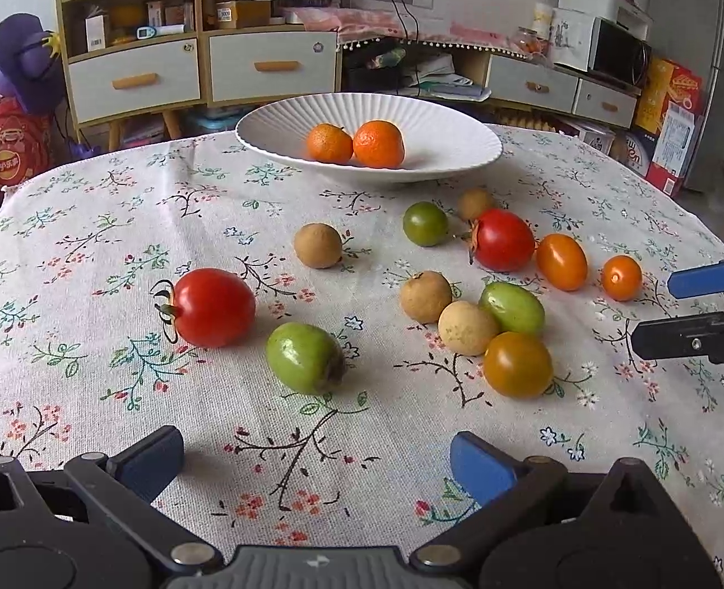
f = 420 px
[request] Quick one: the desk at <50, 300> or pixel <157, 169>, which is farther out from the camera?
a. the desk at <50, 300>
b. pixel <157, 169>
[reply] b.
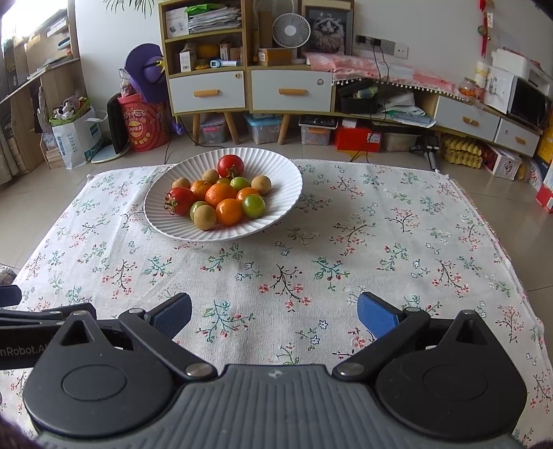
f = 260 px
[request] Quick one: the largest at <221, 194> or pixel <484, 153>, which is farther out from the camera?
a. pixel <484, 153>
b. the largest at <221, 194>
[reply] a.
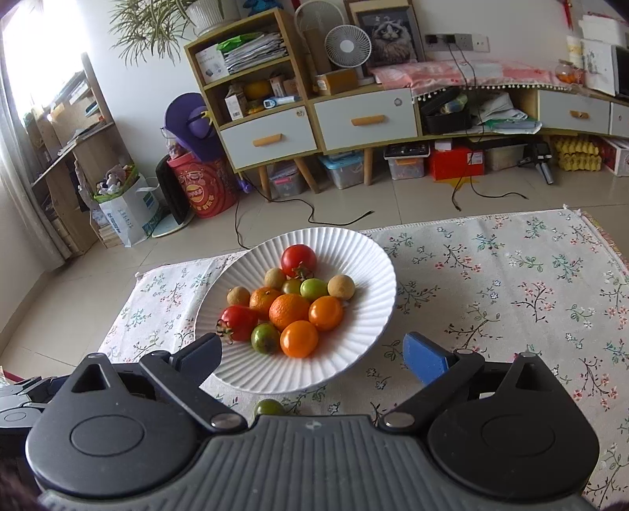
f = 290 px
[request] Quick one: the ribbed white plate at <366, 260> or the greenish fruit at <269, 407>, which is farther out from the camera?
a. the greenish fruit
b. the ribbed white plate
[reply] b.
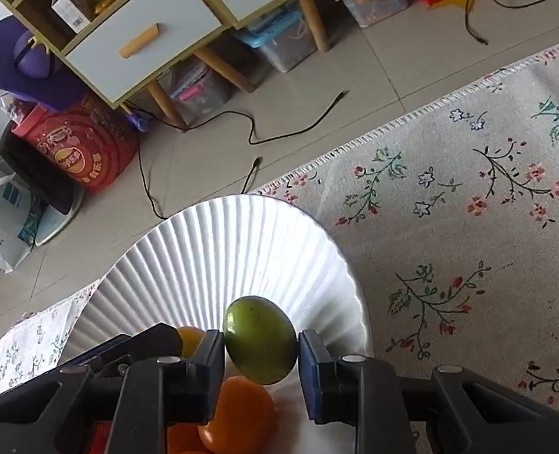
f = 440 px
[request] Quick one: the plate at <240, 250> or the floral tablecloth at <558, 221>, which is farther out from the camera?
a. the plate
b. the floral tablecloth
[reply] a.
